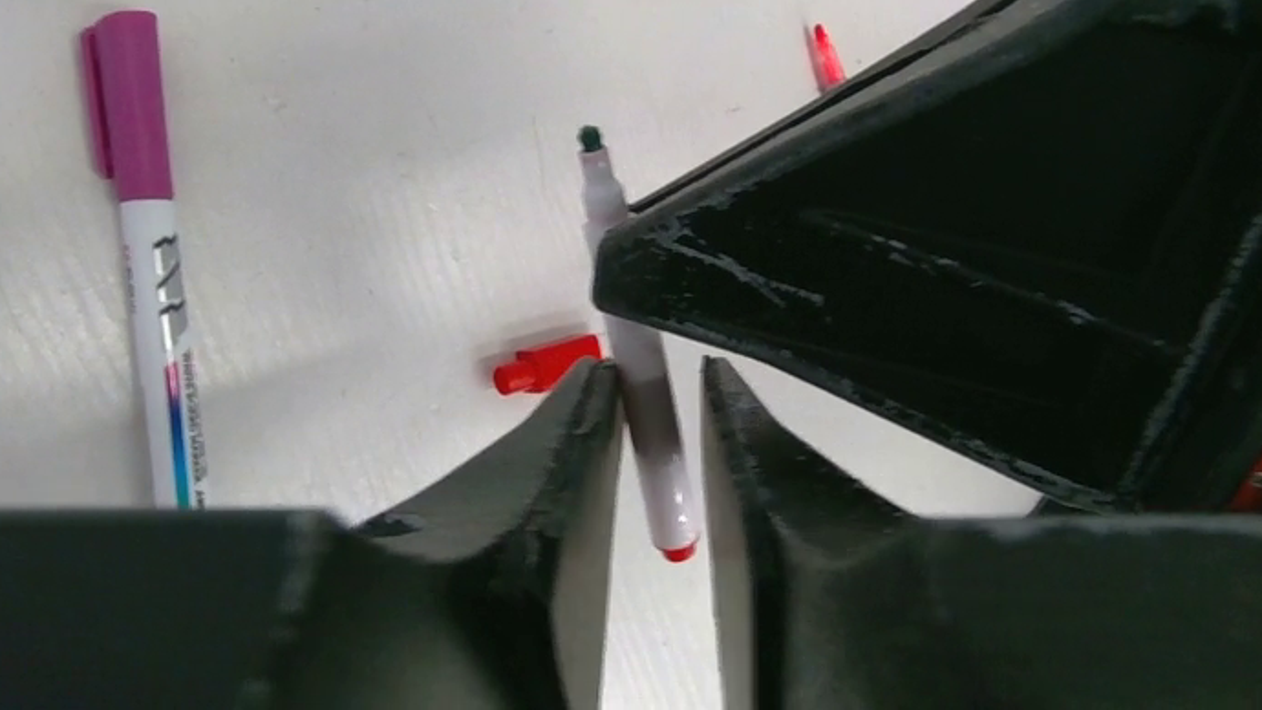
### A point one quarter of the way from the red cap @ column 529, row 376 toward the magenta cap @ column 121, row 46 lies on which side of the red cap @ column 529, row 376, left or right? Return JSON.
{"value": "left"}

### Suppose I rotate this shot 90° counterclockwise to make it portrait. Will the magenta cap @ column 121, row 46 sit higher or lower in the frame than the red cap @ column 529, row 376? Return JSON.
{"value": "lower"}

